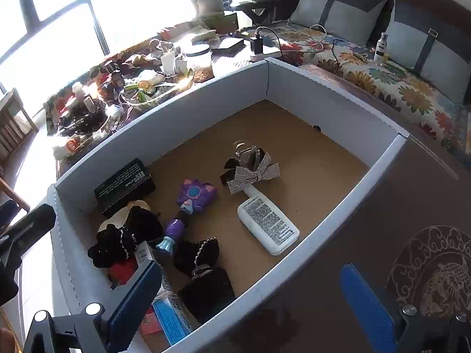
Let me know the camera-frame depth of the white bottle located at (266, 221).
It's roughly 28.5 cm from the lens.
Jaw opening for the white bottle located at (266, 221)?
The white bottle located at (266, 221): about 4.8 cm.
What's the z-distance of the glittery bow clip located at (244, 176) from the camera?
Around 30.2 cm.
